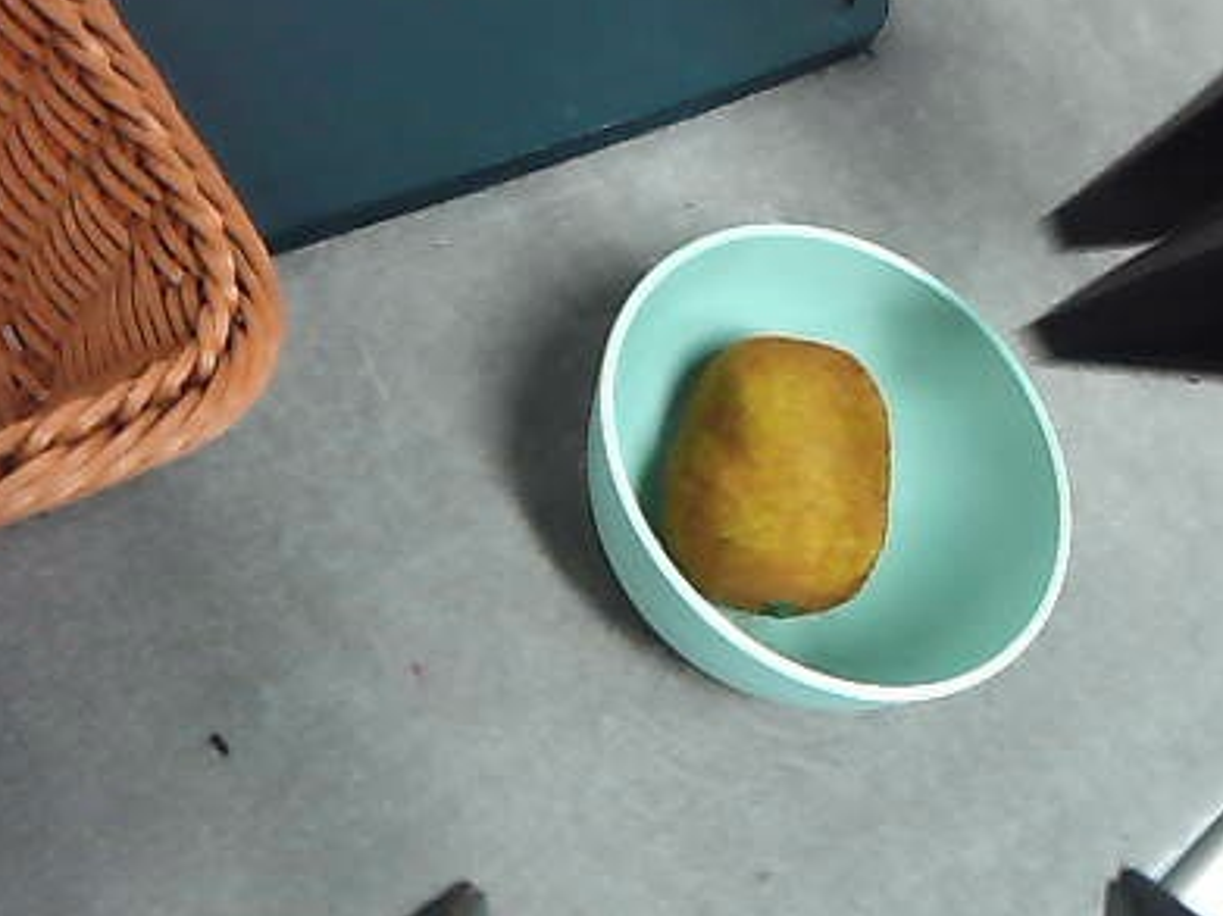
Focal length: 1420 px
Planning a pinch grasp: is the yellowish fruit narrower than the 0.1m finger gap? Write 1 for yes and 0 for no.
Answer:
1
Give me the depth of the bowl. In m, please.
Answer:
about 0.372m
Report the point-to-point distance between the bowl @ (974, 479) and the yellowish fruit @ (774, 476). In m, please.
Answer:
about 0.069m
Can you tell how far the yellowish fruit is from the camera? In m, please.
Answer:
about 0.327m
